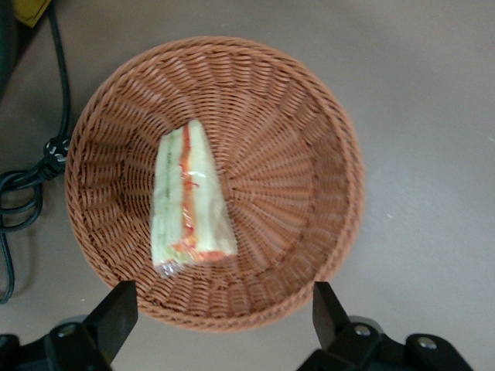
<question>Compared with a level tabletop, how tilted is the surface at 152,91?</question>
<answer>61°</answer>
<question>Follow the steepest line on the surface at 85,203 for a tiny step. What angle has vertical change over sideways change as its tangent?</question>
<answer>59°</answer>
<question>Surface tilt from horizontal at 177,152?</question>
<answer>48°</answer>
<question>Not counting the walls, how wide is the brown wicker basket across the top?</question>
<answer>27.3 cm</answer>
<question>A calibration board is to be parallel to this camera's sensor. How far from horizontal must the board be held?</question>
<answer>7°</answer>
